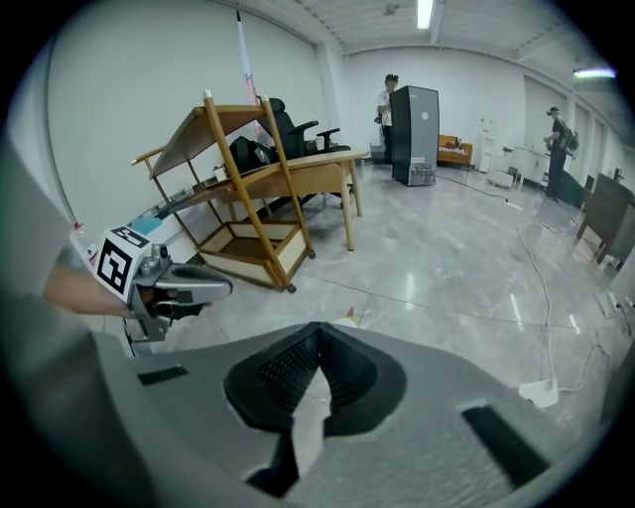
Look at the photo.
Query: Need depth of the point at (403, 136) from the camera. Reply in plain English.
Result: 127.1 cm from the camera.
Query: I'd like the distance from the camera to the point at (364, 306). Reply in plain English.
Result: The point at (364, 306) sits about 52.6 cm away.
Query: Please report the distance between the lens and the point at (292, 111). Reply in plain English.
Result: Somewhere near 160.6 cm.
Query: The point at (444, 208) or the point at (280, 261): which one is farther away from the camera? Reply in plain English.
Result: The point at (444, 208) sits farther back.
Query: For this image, determine the depth of the point at (283, 155). Reply in plain English.
Result: About 49.4 cm.
Query: Can you tell how far the point at (422, 139) is from the camera? Reply in plain English.
Result: Looks like 116.4 cm.
Query: Measure the point at (403, 136) to the point at (280, 261), straight line. Reply in plain English.
Result: About 178.8 cm.
